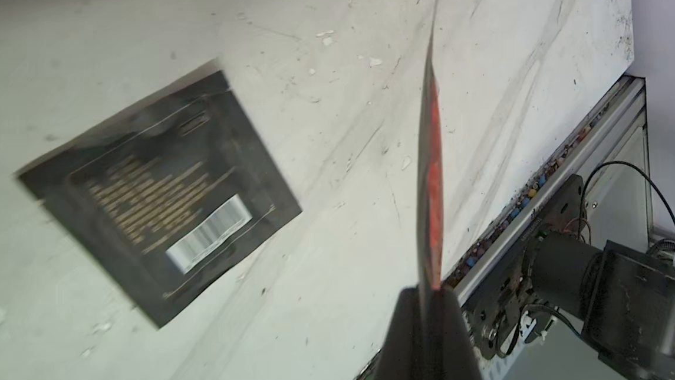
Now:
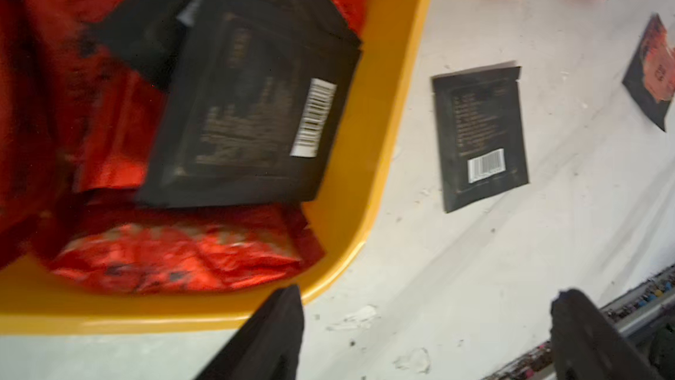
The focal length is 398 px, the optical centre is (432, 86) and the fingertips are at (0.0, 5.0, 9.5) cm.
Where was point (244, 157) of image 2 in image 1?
out of view
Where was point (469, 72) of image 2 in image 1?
[110, 124]
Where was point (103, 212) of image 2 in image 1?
out of view
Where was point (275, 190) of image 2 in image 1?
out of view
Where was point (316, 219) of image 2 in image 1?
out of view
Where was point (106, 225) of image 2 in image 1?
out of view
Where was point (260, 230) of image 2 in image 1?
out of view
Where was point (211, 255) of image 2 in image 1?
out of view
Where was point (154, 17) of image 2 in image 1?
out of view
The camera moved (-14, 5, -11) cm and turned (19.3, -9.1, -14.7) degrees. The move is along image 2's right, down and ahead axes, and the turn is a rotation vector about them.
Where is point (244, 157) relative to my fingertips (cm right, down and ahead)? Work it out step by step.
In image 1: out of view, so can't triangulate
Depth by eye ≈ 16.1 cm
Right of the camera ≈ -7.6 cm
Down from the camera ≈ 2.7 cm
Offset = (right, down, depth) − fingertips = (-7.6, 2.7, 16.1) − (0.0, 5.0, 9.5) = (-7.6, -2.3, 6.6) cm
Would closing now pinch that exact spot? no
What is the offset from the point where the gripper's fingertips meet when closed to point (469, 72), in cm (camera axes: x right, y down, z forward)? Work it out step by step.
In image 1: (110, 124)
Lens distortion: small
Without the rotation = (110, 124) rotated by (-19.3, 9.1, 14.7) degrees = (174, 181)
Parallax in x = 174 − 469 = -295 px
Pixels from centre = 174 − 432 = -258 px
Depth = (focal length × move right − pixels from centre × move ahead) ÷ parallax = (398 × (-14) − (-258) × (-11)) ÷ (-295) = (-5572 − 2838) ÷ (-295) = -8410 ÷ (-295) = 28.5 cm
Right of the camera = (x − centre x) × depth ÷ focal length = (469 − 432) × 28.5 ÷ 398 = 2.6 cm
Down from the camera = (y − centre y) × depth ÷ focal length = (72 − 86) × 28.5 ÷ 398 = -1.0 cm
Offset = (right, down, depth) − fingertips = (2.6, -1.0, 28.5) − (0.0, 5.0, 9.5) = (2.6, -6.0, 19.0) cm
Would closing now pinch that exact spot? no
